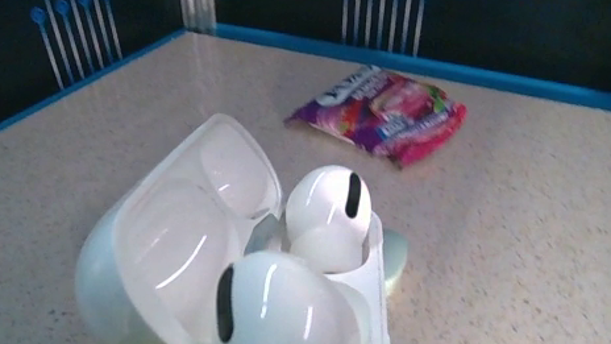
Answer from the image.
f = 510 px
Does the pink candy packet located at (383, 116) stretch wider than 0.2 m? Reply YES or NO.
NO
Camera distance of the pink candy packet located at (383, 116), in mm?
Approximately 506 mm.
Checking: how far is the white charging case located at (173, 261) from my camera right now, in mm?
60 mm.
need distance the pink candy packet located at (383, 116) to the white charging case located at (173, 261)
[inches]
Straight line: 18.3 in.
